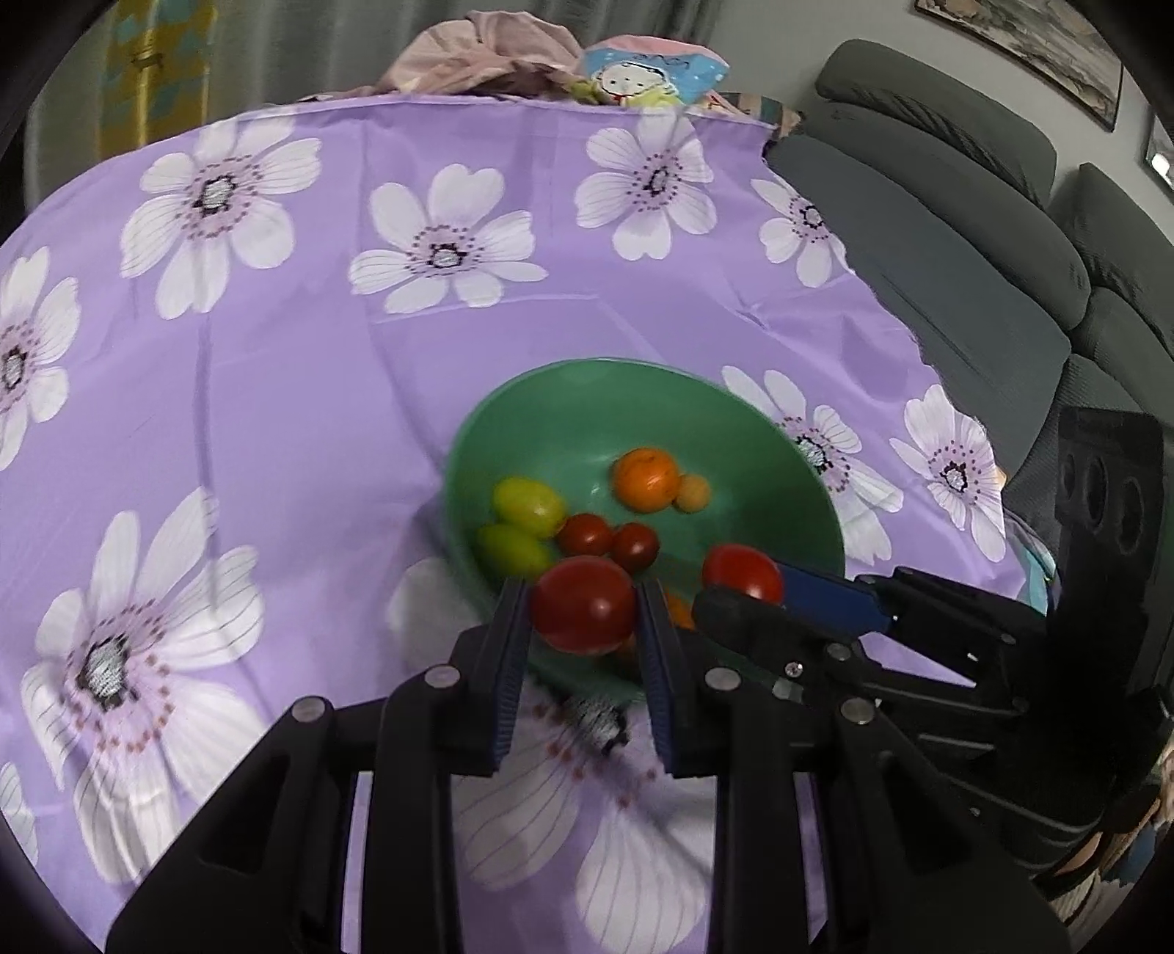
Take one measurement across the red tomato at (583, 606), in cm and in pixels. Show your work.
Real size: about 2.6 cm
Edge pixels: (583, 555), (583, 654)
Size in pixels = 654 - 555 = 99 px
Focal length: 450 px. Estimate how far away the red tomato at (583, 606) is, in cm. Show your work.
Depth = focal length * real size / size in pixels = 450 * 2.6 / 99 = 11.8 cm
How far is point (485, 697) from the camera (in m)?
0.074
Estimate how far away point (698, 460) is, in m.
0.304
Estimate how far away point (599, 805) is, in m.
0.149
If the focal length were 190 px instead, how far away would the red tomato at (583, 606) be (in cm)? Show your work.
Depth = focal length * real size / size in pixels = 190 * 2.6 / 99 = 5.0 cm
